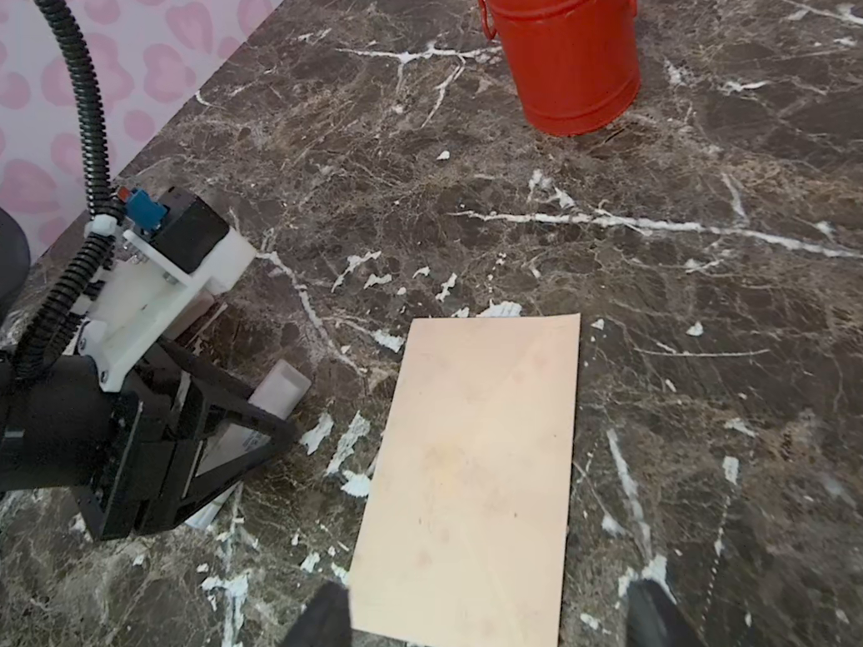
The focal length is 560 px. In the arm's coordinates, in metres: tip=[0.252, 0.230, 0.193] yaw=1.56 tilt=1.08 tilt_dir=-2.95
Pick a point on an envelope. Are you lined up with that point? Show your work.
Envelope: at (475, 480)
Where the gripper would land if it went straight down: (626, 606)
Error right in the picture ≈ -0.070 m
Error up in the picture ≈ 0.053 m
Picture right, in the arm's axes = (cos(yaw), sin(yaw)) = (cos(1.56), sin(1.56)) = (0.011, 1.000)
Picture up, in the arm's axes = (-sin(yaw), cos(yaw)) = (-1.000, 0.011)
Move = error right × picture right + error up × picture up = -0.070 × (0.011, 1.000) + 0.053 × (-1.000, 0.011) = (-0.054, -0.069) m
Target = tip + move = (0.252, 0.230) + (-0.054, -0.069) = (0.198, 0.161) m
Length of the move = √((-0.054)² + (-0.069)²) = 0.088 m
Lined up (within 0.02 m)? 0.088 ≥ 0.02, so no
